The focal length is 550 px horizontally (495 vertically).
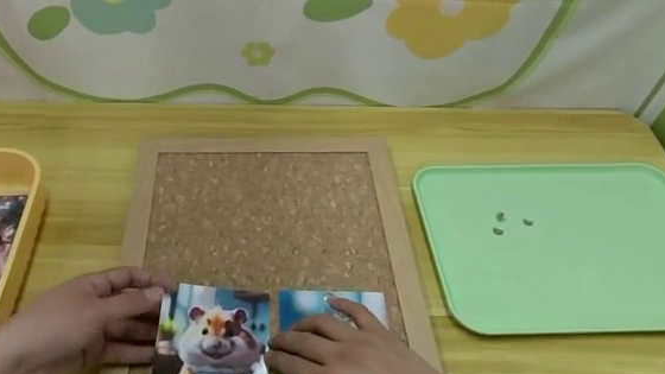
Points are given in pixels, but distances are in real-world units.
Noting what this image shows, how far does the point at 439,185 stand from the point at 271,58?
0.263 m

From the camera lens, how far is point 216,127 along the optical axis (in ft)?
2.234

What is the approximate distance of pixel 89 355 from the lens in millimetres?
437

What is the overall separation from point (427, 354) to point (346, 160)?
0.254 m

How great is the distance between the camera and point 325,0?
610 millimetres

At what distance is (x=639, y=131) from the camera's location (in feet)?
2.557

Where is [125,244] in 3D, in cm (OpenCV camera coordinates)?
(-21.5, 6.7, 55.6)

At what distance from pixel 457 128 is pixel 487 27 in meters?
0.149

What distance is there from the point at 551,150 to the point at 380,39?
10.66 inches

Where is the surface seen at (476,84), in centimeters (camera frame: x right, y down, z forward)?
(18.3, -14.8, 73.5)

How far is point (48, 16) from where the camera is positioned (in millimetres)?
586

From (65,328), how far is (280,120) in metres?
0.399

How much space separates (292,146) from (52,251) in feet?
0.988

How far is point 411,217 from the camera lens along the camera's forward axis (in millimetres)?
634

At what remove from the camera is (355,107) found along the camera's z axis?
2.456ft

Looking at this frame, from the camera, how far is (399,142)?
2.319 feet

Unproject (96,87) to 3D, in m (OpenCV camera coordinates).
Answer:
(-0.304, -0.143, 0.673)

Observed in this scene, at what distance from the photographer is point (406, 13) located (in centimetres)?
63.5
